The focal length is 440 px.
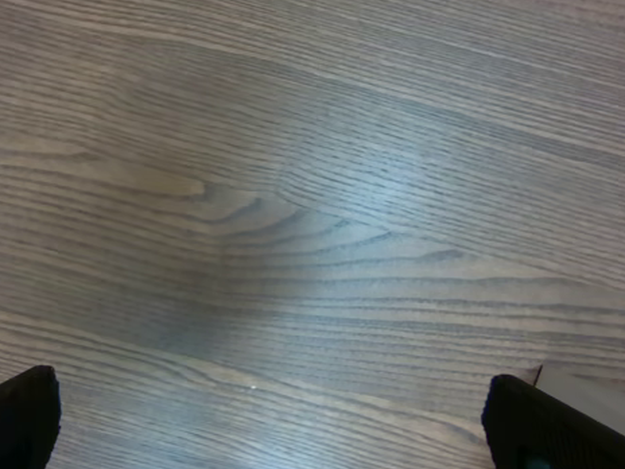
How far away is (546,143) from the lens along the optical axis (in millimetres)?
318

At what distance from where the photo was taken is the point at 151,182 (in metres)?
0.290

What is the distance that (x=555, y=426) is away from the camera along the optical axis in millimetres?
76

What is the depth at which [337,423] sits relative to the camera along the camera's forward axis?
32.1 centimetres

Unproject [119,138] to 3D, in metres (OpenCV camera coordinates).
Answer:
(-0.131, -0.065, 0.285)

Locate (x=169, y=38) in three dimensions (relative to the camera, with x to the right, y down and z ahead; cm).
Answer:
(-9.6, -13.1, 28.3)

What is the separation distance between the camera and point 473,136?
312 mm

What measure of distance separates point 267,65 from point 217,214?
0.349ft

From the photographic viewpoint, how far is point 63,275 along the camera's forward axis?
289 mm

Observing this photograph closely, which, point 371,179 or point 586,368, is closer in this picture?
point 371,179

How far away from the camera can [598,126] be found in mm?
321

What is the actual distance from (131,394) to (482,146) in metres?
0.303

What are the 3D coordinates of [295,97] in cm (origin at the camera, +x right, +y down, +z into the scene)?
(-1.2, -9.2, 29.6)

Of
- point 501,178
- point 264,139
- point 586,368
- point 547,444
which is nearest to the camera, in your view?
point 547,444

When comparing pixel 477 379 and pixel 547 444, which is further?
pixel 477 379

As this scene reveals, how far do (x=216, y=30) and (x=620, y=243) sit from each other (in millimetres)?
321

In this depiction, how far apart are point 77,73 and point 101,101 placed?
0.024 metres

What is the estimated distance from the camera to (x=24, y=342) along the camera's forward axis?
290 millimetres

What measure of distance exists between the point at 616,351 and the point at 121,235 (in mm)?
367

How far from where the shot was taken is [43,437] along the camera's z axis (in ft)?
0.276

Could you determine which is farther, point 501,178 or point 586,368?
point 586,368

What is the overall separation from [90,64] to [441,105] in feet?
0.782

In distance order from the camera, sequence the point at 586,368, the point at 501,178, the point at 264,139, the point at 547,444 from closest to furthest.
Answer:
the point at 547,444, the point at 264,139, the point at 501,178, the point at 586,368
